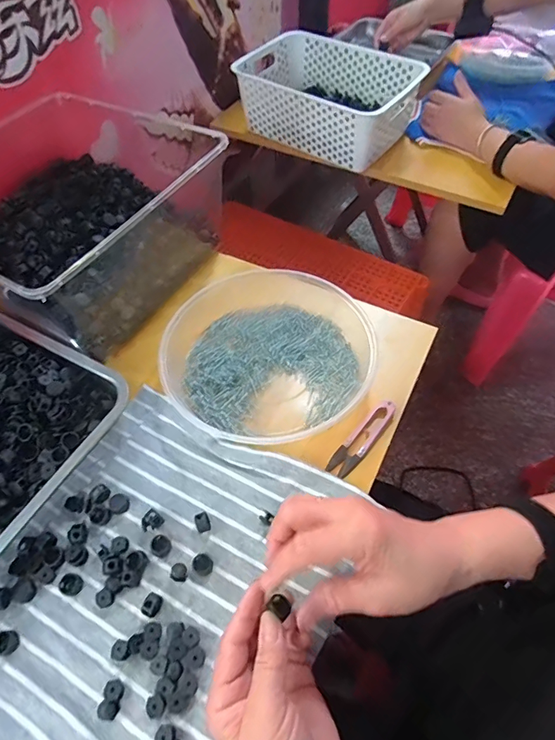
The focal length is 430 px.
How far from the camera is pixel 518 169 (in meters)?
0.703

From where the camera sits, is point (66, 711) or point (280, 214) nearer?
point (66, 711)

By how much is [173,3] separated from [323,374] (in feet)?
2.221

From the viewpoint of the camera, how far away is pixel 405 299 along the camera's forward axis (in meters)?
0.860

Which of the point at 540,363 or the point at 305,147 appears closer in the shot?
the point at 305,147

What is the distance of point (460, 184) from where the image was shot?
757mm

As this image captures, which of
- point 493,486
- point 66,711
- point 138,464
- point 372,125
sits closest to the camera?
point 66,711

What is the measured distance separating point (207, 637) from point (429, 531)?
0.640 ft

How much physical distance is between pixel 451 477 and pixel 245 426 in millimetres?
686

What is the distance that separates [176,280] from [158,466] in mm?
240

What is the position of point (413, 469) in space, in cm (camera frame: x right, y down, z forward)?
(30.6, 22.3, 97.9)

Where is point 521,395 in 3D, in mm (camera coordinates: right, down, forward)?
(607, 62, 1081)

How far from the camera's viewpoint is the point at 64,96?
59.8 centimetres

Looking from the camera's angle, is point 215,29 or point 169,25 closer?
point 169,25

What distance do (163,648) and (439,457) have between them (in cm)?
79.7

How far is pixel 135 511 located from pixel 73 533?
0.177 ft

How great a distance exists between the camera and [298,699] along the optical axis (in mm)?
295

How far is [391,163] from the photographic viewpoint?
2.809 ft

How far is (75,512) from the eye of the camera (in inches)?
15.92

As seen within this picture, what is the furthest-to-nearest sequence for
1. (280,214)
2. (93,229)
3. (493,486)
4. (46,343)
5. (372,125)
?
(280,214), (493,486), (372,125), (93,229), (46,343)

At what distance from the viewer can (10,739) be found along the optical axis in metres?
0.315

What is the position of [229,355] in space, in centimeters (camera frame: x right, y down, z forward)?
(-5.4, -1.6, 48.7)

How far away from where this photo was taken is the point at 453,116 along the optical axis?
0.779 metres
